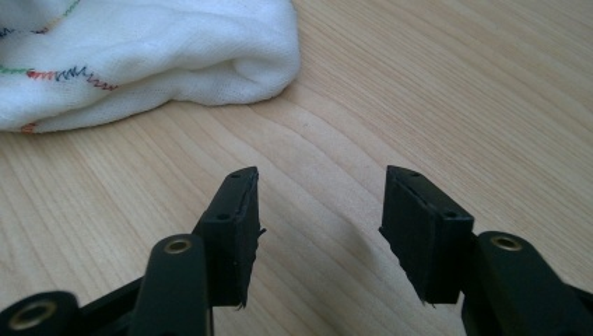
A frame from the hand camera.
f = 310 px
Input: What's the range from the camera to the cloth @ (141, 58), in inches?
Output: around 4.6 inches
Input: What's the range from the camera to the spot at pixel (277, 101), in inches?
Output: around 5.8 inches
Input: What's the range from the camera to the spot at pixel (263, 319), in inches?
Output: around 4.1 inches
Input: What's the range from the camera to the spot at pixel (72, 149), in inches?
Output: around 5.0 inches
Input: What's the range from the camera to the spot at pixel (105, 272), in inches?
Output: around 4.2 inches
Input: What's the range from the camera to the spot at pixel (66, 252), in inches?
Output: around 4.3 inches
